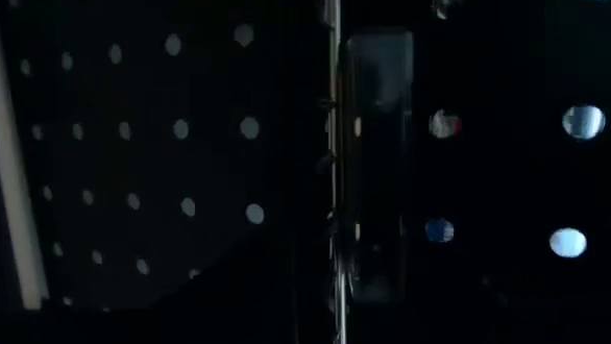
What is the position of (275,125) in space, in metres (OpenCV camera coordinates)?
(-0.010, -0.016, 0.117)

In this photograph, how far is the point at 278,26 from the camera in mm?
111

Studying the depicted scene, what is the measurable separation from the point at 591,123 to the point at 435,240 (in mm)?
48

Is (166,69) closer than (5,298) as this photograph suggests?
Yes

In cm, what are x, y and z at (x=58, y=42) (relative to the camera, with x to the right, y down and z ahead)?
(-11.4, -6.0, 15.4)

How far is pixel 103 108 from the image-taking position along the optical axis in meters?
0.150

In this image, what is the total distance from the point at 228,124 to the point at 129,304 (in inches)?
4.44

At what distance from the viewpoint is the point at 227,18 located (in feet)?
0.386

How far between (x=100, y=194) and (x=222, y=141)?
0.261 feet

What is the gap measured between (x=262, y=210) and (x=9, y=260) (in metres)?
0.178

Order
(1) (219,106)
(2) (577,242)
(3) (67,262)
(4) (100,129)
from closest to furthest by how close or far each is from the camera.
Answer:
(2) (577,242) < (1) (219,106) < (4) (100,129) < (3) (67,262)

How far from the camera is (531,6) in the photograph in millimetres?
85

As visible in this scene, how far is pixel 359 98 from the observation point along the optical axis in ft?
0.313

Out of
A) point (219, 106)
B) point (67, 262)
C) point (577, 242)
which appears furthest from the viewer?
point (67, 262)

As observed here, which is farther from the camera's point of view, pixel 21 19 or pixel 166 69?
pixel 21 19

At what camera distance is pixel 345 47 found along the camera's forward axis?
0.098 meters

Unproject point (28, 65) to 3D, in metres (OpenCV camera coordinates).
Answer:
(-0.139, -0.054, 0.166)

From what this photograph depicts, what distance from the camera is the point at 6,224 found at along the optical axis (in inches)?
7.53

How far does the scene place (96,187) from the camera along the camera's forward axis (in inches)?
6.36

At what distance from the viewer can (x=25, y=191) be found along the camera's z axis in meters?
0.187
